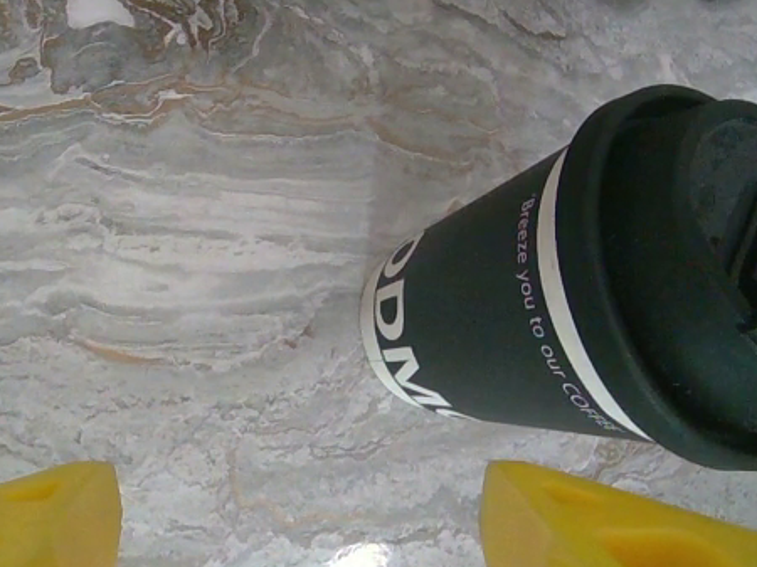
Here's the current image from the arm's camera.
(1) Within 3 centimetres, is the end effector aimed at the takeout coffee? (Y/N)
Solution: N.
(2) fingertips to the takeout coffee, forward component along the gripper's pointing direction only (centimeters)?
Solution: 4.7
